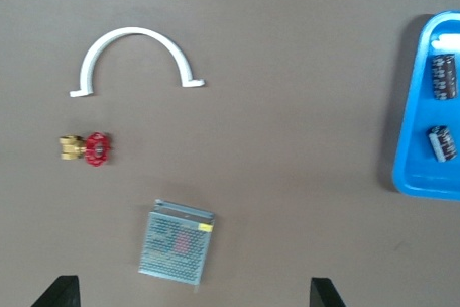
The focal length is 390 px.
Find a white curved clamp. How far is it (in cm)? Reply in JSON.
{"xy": [102, 42], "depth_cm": 57.0}
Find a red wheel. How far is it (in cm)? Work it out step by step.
Location: (98, 143)
Endpoints: (95, 166), (98, 133)
Span in pixels = √((98 − 95)² + (166 − 133)²) = 33 px
True span ≈ 5.1 cm
Distance = focal length × true span / span in pixels = 390 × 5.1 / 33 = 60.3 cm
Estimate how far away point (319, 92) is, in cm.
58.4
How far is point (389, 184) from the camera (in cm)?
61.0
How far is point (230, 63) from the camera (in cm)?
58.2
